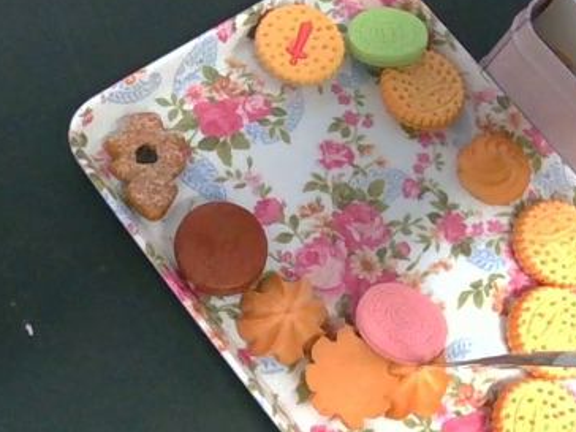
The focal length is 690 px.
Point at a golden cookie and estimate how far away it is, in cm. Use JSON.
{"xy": [421, 86], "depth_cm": 37.3}
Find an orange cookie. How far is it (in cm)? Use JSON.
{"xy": [556, 236], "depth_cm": 36.0}
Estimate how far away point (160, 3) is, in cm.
37.8
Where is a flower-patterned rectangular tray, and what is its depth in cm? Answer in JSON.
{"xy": [352, 192], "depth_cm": 35.9}
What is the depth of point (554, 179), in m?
0.375
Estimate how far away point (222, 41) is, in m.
0.365
